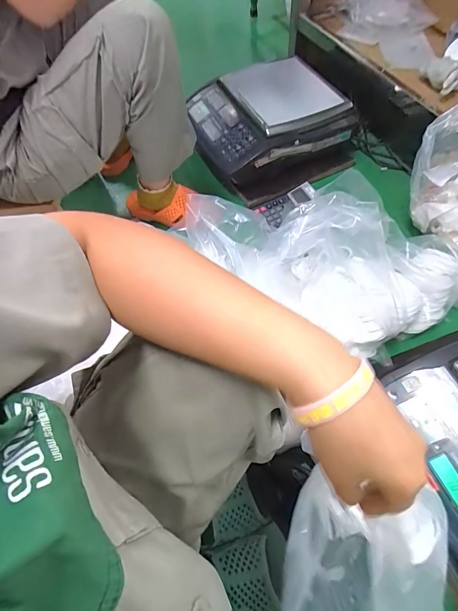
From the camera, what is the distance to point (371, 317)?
0.634 meters

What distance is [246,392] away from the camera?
26.3 cm

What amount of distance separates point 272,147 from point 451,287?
499 mm

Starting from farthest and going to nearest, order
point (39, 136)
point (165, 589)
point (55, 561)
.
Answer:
point (39, 136) → point (165, 589) → point (55, 561)

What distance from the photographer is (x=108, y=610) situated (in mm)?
163

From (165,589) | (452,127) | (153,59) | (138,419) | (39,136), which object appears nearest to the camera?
(165,589)

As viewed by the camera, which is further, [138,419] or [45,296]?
[138,419]

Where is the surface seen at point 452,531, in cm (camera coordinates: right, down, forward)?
(30.5, 30.8, 47.5)

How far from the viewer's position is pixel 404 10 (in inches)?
35.64

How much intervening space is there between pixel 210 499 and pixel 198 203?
0.454 m

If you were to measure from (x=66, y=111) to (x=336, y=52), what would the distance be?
0.834 metres

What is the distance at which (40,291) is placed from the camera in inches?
7.97

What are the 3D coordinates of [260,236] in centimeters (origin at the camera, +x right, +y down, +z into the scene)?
(5.8, -12.7, 64.4)

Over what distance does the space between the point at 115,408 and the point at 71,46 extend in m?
0.551

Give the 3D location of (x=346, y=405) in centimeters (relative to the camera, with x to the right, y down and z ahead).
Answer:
(6.4, 5.5, 19.0)

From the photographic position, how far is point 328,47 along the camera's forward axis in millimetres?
1007

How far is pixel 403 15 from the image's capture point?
2.990 feet

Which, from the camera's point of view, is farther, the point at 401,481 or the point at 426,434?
the point at 426,434

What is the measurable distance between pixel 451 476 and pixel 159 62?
0.733 metres

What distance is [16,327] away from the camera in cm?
17.8

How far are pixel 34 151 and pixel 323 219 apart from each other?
502 millimetres

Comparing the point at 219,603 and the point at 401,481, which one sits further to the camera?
the point at 219,603

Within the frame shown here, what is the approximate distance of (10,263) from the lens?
195mm
